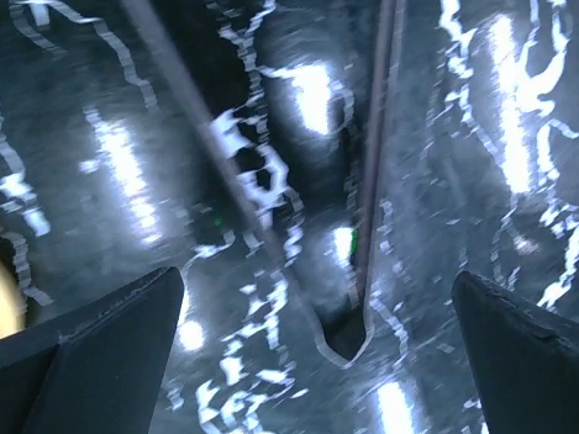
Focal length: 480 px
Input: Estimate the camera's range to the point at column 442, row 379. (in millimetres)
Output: 239 millimetres from the camera.
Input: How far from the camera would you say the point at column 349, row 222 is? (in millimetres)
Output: 212 millimetres from the camera.
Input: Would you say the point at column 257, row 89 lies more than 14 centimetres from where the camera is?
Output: Yep
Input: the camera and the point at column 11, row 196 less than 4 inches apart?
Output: Nope
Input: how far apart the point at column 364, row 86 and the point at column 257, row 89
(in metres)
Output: ~0.044 metres
